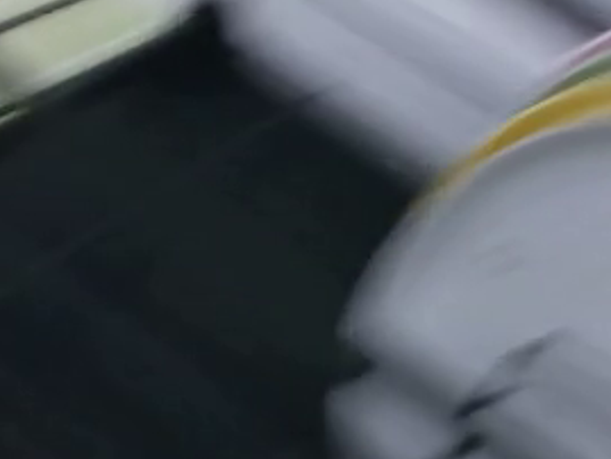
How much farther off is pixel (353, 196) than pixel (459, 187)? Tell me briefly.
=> Depth difference is 0.304 m.
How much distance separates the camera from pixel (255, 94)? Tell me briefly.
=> It's about 0.699 m away.
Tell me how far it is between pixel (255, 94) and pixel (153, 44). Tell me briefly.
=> roughly 0.061 m
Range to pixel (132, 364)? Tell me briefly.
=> 0.523 m, roughly.
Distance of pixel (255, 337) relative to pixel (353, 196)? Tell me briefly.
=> Close to 0.127 m.
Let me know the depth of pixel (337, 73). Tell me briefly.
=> 0.658 m, roughly.
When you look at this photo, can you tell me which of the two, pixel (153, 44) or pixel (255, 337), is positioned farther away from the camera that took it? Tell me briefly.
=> That would be pixel (153, 44).
